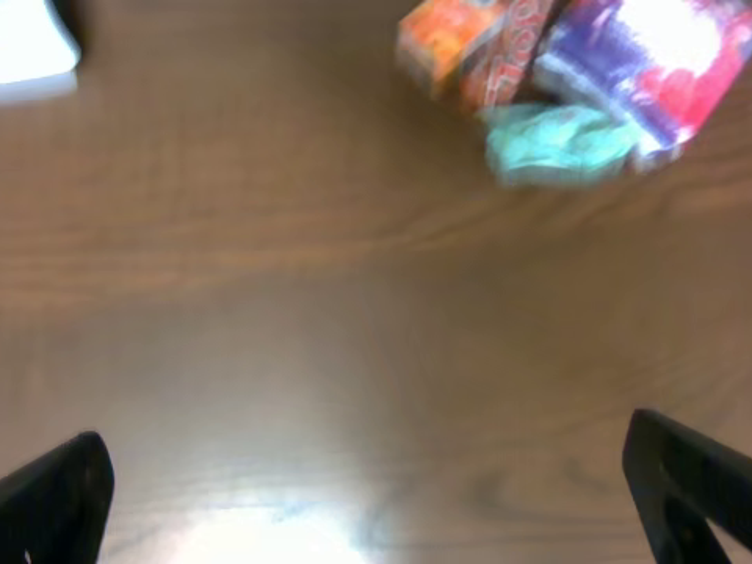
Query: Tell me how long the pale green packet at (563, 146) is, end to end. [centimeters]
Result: Roughly 11.2 cm at its longest.
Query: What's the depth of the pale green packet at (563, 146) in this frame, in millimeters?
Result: Depth: 393 mm.
